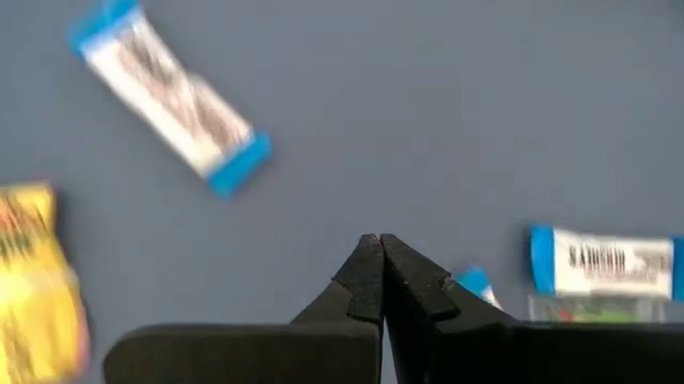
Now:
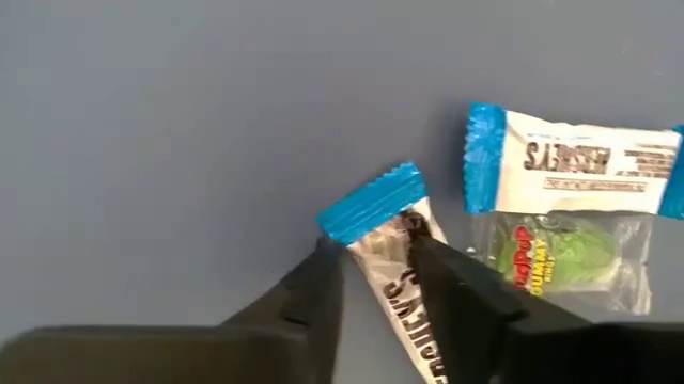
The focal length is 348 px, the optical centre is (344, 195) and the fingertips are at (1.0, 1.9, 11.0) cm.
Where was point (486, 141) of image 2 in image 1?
[543, 247]
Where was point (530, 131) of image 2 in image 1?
[570, 242]
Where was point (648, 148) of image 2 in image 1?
[653, 253]
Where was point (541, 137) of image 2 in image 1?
[577, 245]
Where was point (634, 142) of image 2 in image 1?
[642, 249]
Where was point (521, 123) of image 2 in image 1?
[563, 237]
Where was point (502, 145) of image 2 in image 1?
[553, 250]
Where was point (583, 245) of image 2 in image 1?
[613, 320]
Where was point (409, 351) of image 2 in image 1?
out of view
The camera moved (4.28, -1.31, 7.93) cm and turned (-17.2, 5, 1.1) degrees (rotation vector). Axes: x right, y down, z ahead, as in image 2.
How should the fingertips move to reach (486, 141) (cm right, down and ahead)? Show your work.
Match in image 1: (543, 247)
Lens distortion: small, but the point shifts too little to triangulate reliably
Depth: about 10.2 cm
Right of the camera = (x - centre x) * depth / focal length = (486 - 344) * 10.2 / 348 = 4.2 cm
Down from the camera = (y - centre y) * depth / focal length = (141 - 195) * 10.2 / 348 = -1.6 cm
Offset = (right, down, depth) - fingertips = (4.2, -1.6, 10.2) - (1.0, 1.9, 11.0) = (3.2, -3.5, -0.8) cm
Between the fingers? no
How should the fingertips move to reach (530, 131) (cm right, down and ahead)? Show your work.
Match in image 1: (570, 242)
Lens distortion: small
With the camera's turn undone = (570, 242) rotated by (17.2, -5, -1.1) degrees = (530, 133)
Parallax in y = 133 - 131 = 2 px, too small to triangulate
Depth: about 10.3 cm
Right of the camera = (x - centre x) * depth / focal length = (530 - 344) * 10.3 / 348 = 5.5 cm
Down from the camera = (y - centre y) * depth / focal length = (131 - 195) * 10.3 / 348 = -1.9 cm
Offset = (right, down, depth) - fingertips = (5.5, -1.9, 10.3) - (1.0, 1.9, 11.0) = (4.5, -3.8, -0.7) cm
Between the fingers? no
